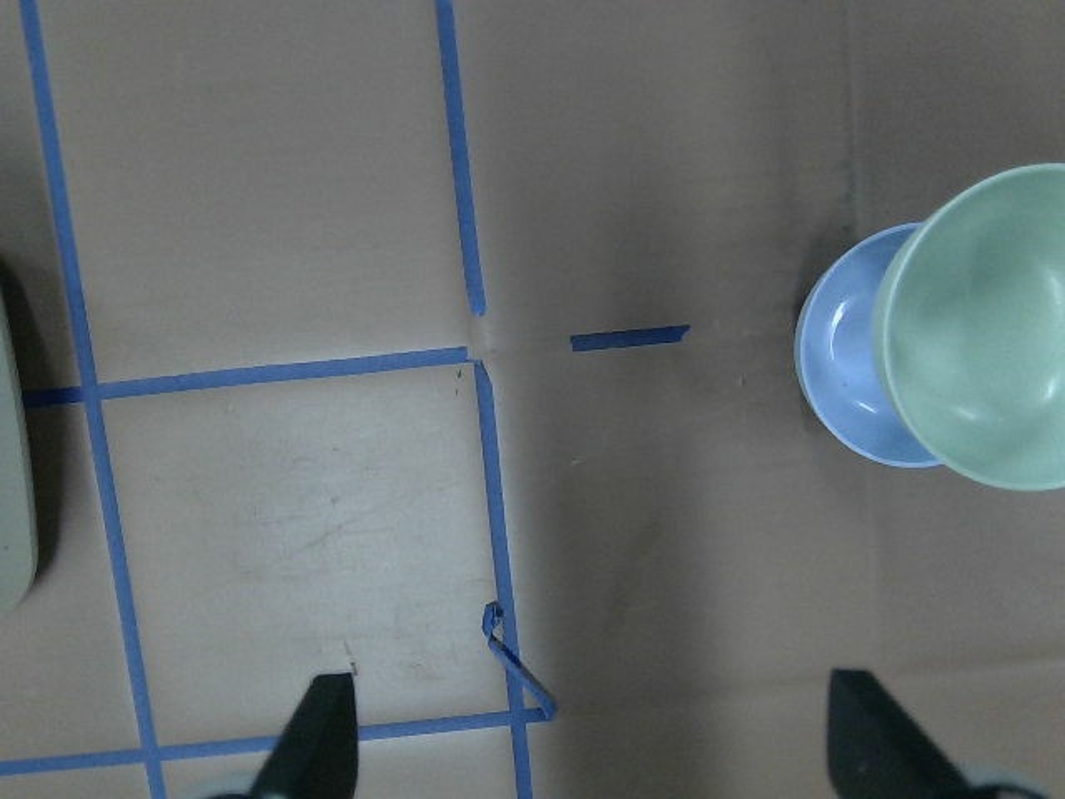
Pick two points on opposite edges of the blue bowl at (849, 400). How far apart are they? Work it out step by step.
True size: about 11.6 cm
Edges: (853, 248), (871, 459)
Apparent size = sqrt((871 - 853)^2 + (459 - 248)^2) = 212 px
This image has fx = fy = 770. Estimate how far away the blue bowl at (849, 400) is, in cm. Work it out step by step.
Distance from the camera = focal length * true size / apparent size = 770 * 11.6 / 212 = 42.1 cm
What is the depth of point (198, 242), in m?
0.46
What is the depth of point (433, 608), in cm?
48.7
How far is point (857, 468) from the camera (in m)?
0.48
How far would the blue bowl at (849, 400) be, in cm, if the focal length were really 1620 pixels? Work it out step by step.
Distance from the camera = focal length * true size / apparent size = 1620 * 11.6 / 212 = 88.6 cm
